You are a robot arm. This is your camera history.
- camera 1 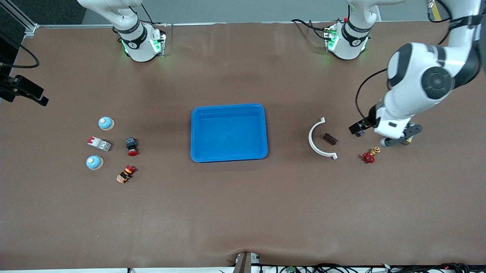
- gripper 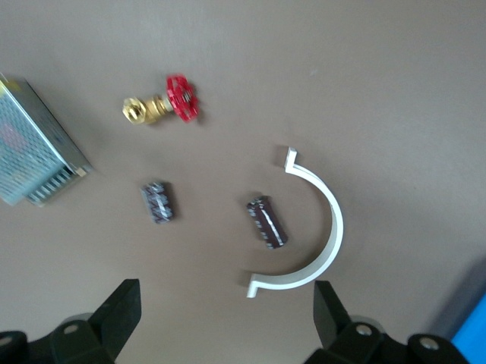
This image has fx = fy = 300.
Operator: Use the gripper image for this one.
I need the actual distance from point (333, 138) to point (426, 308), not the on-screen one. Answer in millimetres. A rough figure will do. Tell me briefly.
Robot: roughly 270 mm
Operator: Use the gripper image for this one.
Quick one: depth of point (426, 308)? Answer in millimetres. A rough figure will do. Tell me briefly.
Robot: Somewhere near 396 mm.
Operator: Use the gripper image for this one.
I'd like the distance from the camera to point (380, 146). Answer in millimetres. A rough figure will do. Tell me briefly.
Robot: The camera is 346 mm from point (380, 146).
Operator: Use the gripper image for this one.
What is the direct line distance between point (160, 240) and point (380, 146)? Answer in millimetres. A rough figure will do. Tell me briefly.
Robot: Best guess: 304 mm.
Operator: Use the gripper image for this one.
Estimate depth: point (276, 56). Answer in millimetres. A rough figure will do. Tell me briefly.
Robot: Point (276, 56) sits about 328 mm away.
